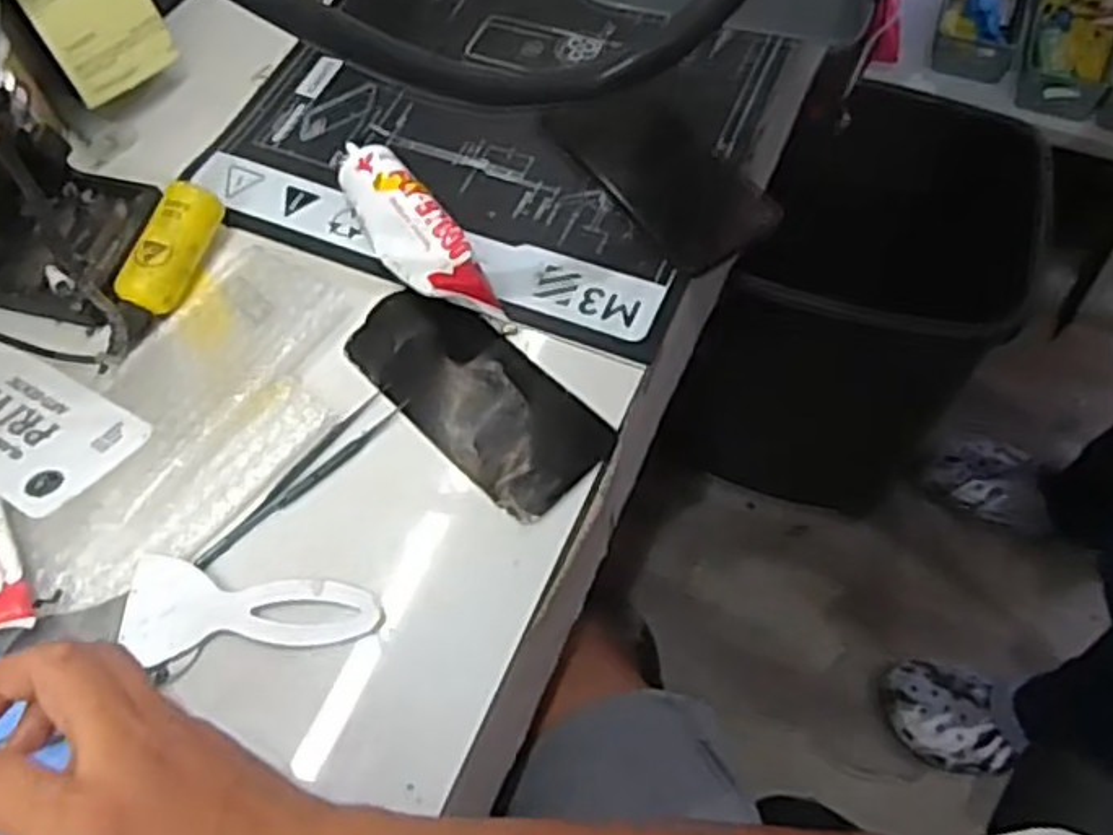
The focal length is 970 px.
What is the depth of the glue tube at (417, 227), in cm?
58.3
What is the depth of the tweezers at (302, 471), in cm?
51.3
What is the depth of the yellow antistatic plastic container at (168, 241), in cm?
58.3
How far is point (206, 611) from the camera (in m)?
0.47
